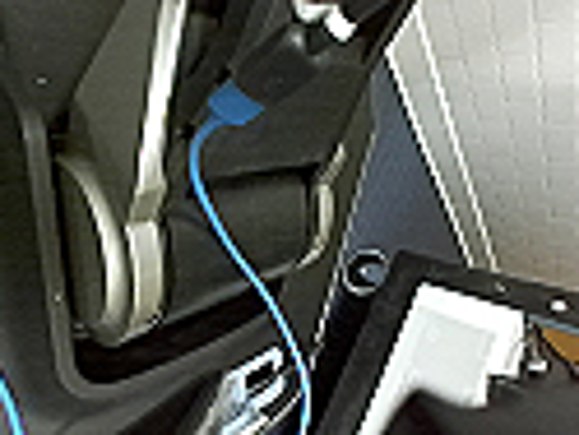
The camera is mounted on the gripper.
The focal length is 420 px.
What's the depth to the spot at (71, 80)? A rough figure will do.
Depth: 29 centimeters.
What's the depth to the spot at (530, 303)? A rough figure will do.
Depth: 84 centimeters.
What's the depth to the spot at (113, 381)? A rough figure will do.
Depth: 27 centimeters.
What's the depth to the spot at (62, 155)? A rough figure will do.
Depth: 22 centimeters.
What's the depth to the spot at (155, 340)? A rough figure will do.
Depth: 32 centimeters.
What's the depth to the spot at (576, 62)? A rough figure will do.
Depth: 90 centimeters.
What's the range from the camera to the spot at (437, 233)? A rough figure will do.
Roughly 160 centimeters from the viewpoint.
Please estimate how far the spot at (576, 62) lies from the spot at (113, 381). A rough figure will do.
They're about 106 centimeters apart.
